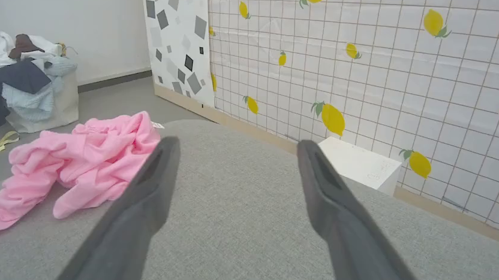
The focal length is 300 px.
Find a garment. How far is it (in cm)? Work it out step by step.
Position in the image: (92, 158)
Edges: (55, 133), (75, 210)
Span in pixels = sqrt((75 - 55)**2 + (210 - 133)**2) = 80 px
Actual span ~ 8.7 cm
Distance = focal length * actual span / span in pixels = 300 * 8.7 / 80 = 32.6 cm
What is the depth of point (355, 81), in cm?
81.1
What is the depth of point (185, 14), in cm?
126.8
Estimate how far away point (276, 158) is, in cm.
41.5
